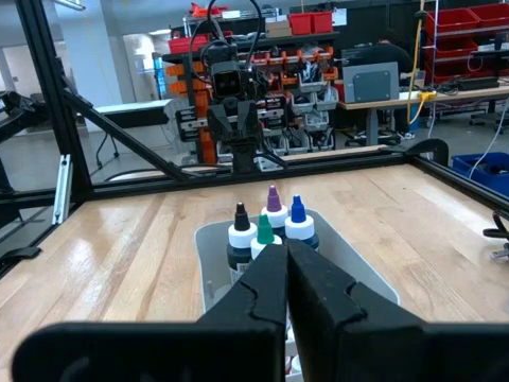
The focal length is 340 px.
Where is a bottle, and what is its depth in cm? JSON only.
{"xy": [300, 222], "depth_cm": 32.3}
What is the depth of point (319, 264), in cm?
8.3
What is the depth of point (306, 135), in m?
2.28
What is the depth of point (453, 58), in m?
3.59
